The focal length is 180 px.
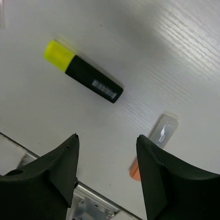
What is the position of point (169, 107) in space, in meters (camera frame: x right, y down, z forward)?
(0.077, -0.004, 0.234)

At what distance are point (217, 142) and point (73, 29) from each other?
0.239 meters

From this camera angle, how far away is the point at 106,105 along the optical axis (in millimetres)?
248

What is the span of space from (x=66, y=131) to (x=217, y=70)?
8.63 inches

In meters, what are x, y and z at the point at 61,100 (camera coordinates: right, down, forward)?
(-0.069, -0.014, 0.256)

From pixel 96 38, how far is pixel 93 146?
16.0 cm

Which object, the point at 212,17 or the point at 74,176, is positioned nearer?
the point at 74,176

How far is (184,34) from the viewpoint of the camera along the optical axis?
194 millimetres

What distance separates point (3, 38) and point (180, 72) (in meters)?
0.226

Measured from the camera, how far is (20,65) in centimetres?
24.3

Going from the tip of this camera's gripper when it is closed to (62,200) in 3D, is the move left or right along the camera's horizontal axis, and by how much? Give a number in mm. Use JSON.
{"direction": "left", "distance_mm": 23}

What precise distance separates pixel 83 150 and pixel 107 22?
0.191 metres

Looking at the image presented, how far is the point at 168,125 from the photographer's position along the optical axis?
244mm

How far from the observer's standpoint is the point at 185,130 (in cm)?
24.5

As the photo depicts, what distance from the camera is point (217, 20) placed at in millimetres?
183

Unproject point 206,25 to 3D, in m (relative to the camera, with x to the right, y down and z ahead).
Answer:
(0.101, -0.088, 0.187)

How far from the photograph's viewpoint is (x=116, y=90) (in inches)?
8.89

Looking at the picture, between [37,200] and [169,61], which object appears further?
[169,61]

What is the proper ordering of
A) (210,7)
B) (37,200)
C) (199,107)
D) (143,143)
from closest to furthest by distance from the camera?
(37,200) → (143,143) → (210,7) → (199,107)

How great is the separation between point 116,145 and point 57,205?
0.195m

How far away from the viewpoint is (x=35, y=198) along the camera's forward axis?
6.0cm

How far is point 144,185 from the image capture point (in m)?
0.117

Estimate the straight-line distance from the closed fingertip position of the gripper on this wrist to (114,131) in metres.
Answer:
0.117

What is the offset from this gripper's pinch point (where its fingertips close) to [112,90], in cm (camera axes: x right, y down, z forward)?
(0.6, -4.8, 7.7)

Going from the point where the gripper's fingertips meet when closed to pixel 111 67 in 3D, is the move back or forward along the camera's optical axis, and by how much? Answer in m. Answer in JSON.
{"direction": "forward", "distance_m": 0.075}

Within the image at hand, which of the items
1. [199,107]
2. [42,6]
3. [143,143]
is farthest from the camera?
[199,107]

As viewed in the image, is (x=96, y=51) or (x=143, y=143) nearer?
(x=143, y=143)
